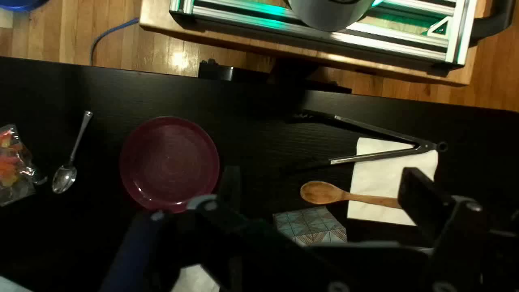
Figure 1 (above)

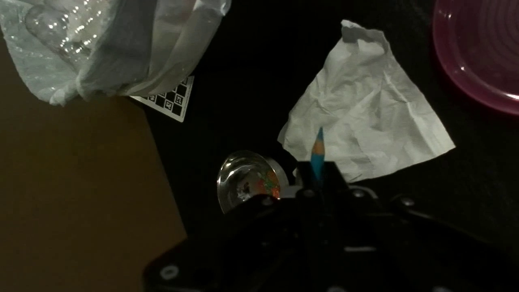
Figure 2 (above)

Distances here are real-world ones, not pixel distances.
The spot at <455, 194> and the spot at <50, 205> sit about 55 cm from each other.
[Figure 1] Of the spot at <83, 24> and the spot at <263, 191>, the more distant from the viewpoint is the spot at <83, 24>.
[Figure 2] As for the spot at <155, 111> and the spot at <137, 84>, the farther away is the spot at <155, 111>.
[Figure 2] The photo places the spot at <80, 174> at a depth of 51 cm.
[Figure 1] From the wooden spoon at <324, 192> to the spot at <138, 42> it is 120 cm.
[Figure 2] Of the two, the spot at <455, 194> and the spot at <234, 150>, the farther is the spot at <234, 150>.
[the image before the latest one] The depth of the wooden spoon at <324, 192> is 59 cm.
